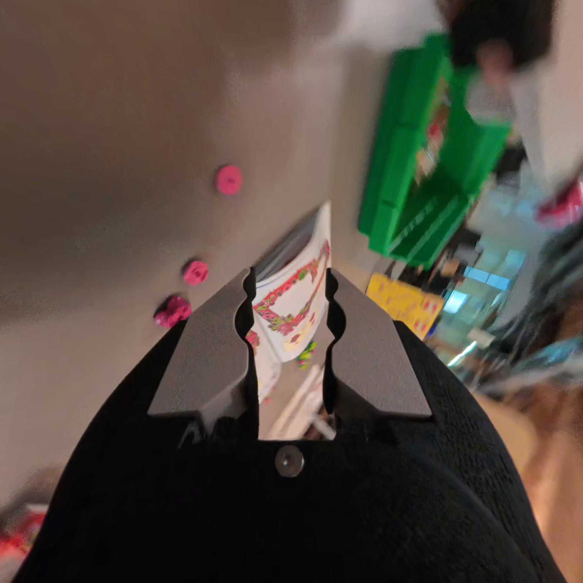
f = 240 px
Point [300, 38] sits 14.2 centimetres from the camera.
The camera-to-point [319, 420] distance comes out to 58.8 centimetres.
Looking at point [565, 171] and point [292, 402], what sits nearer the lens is point [565, 171].
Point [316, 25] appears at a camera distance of 14.6 centimetres.
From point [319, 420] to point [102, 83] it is 64.5 centimetres.
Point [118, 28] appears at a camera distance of 8.5 centimetres.
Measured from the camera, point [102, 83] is 8.9 centimetres away.
